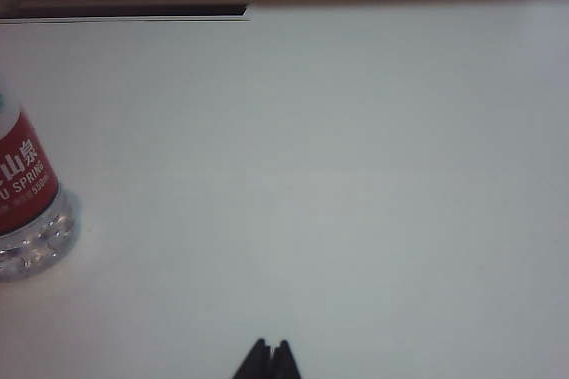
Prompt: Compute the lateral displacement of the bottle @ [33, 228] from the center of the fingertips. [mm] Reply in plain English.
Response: The horizontal offset in the image from the tool tip to the bottle @ [33, 228] is 150 mm to the left.

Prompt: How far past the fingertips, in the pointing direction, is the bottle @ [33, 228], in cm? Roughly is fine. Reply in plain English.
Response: Looking down the gripper's axis, the fingertips are behind the bottle @ [33, 228] by 14 cm.

